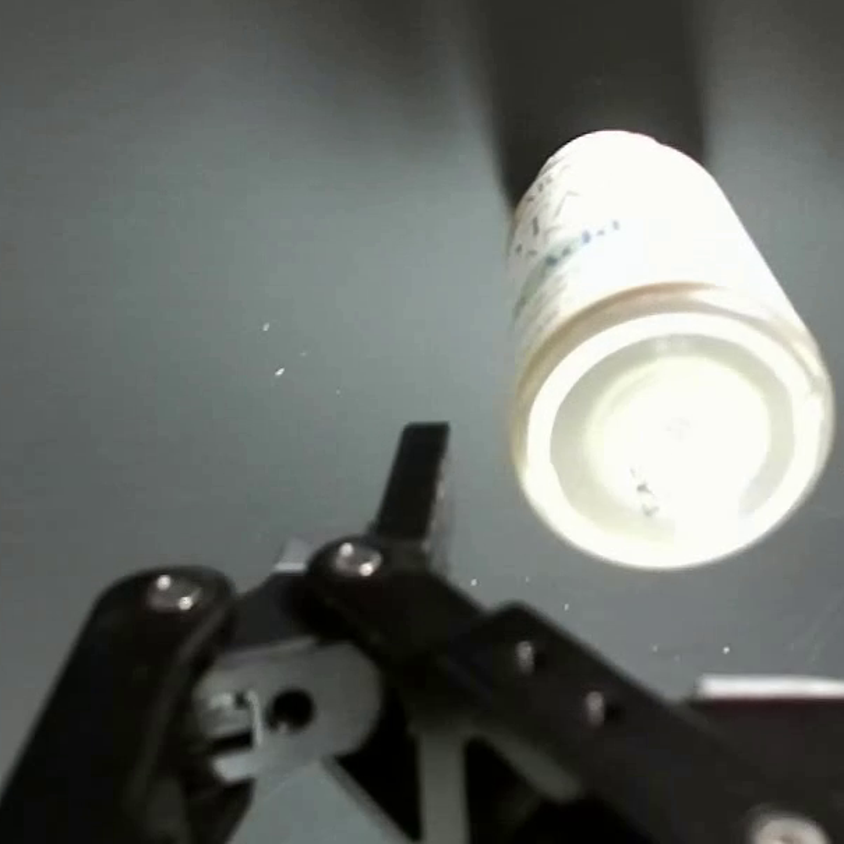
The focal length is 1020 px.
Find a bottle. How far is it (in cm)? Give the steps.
Pixel: (670, 399)
Opposite edges: (516, 350), (819, 350)
Apparent span = 819 − 516 = 303 px
True span ≈ 4.7 cm
Distance = focal length × true span / apparent span = 1020 × 4.7 / 303 = 15.8 cm
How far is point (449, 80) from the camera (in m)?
0.236
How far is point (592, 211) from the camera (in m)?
0.192
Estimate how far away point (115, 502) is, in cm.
27.8
